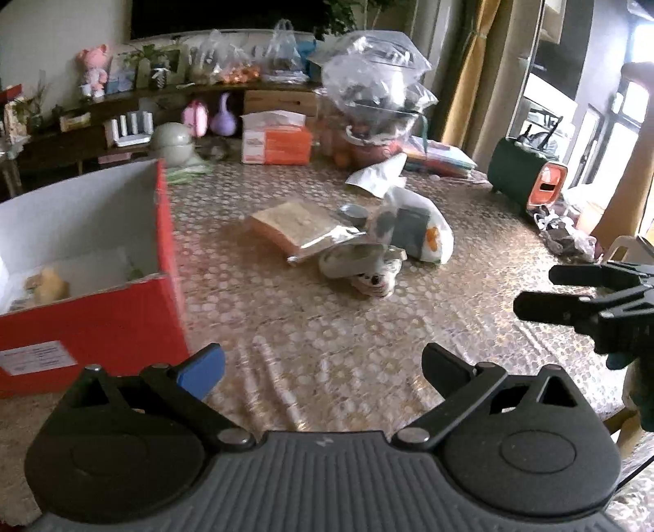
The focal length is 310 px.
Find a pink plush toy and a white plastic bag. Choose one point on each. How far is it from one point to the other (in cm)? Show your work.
Pink plush toy: pixel (94, 80), depth ~ 121.0 cm
White plastic bag: pixel (407, 220), depth ~ 39.5 cm
Gap across the image ~ 191.7 cm
Depth gap = 121.0 - 39.5 = 81.5 cm
Distance = sqrt(gap across the image**2 + depth gap**2) = sqrt(191.7**2 + 81.5**2) = 208.3 cm
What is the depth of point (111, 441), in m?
0.05
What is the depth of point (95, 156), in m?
1.40
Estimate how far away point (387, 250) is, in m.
0.31
